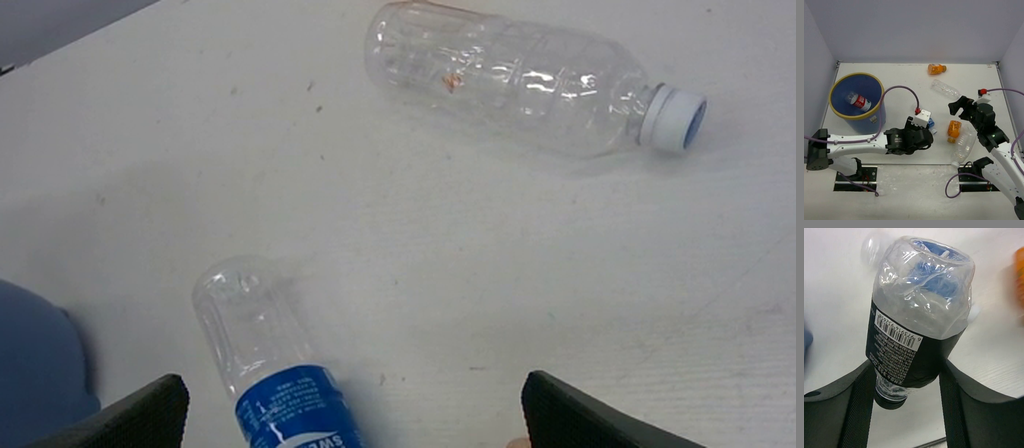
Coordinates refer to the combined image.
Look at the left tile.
Input: What's the approach distance from the fingertips to the blue-labelled bottle at (x=294, y=427), in cm?
Output: approximately 7.1 cm
Input: am i left of the blue-labelled bottle at (x=294, y=427)
Output: no
